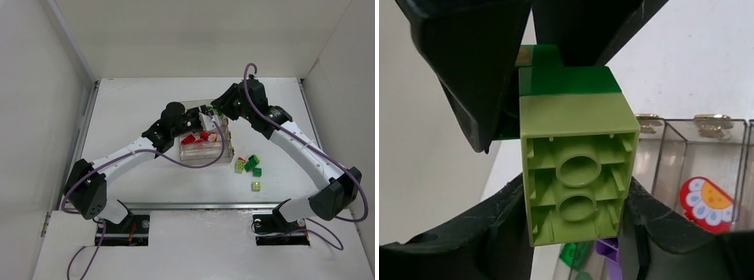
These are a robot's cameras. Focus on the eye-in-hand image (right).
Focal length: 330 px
Determine whether the lime brick at [576, 177] is positioned at a distance of less than 0.06 meters from the camera. Answer: No
distance from the point at [681, 67] to the lime brick at [576, 177]? Answer: The distance is about 0.368 meters.
i need the depth for the point at [541, 272] Answer: 0.462 meters or so.
When you look at this photo, can you tell me which of the two, the point at [555, 74] or the point at [681, 67], is positioned farther away from the camera that took it? Answer: the point at [681, 67]
